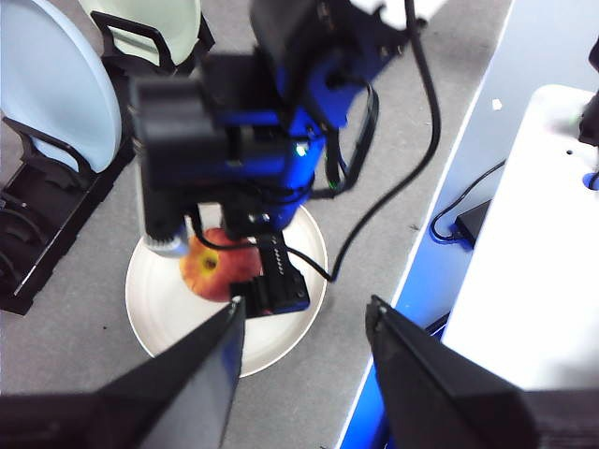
- To set a sponge in the same half of the image as the apple near (209, 270), should the robot put it in the left or right half?
- Left.
- In a horizontally flipped, selfie-style version of this photo, is the plate near (165, 311) on the left or right?
- Right.
- Would the apple near (209, 270) be right of centre in a horizontally flipped copy of this image?
- Yes.
